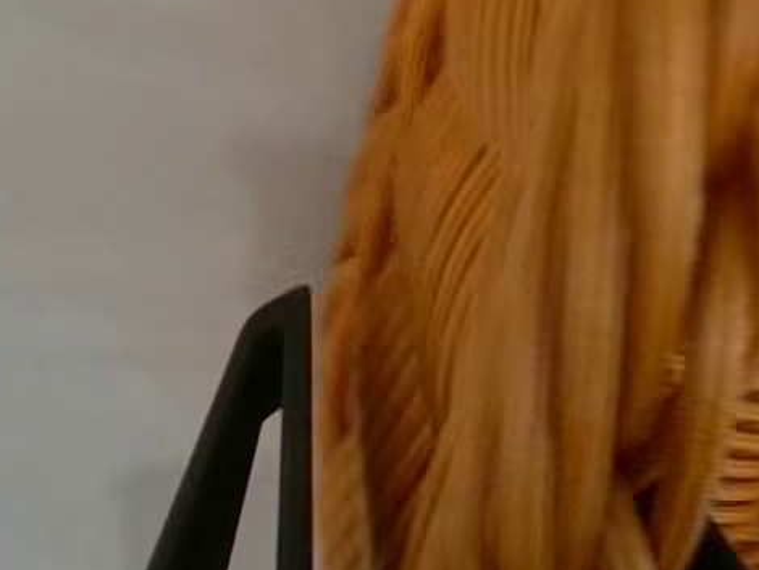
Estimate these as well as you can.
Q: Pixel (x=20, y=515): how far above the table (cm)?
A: Relative to the table, the height of pixel (x=20, y=515) is 0.0cm.
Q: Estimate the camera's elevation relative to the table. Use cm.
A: The lens's height over the table is 13.3cm.
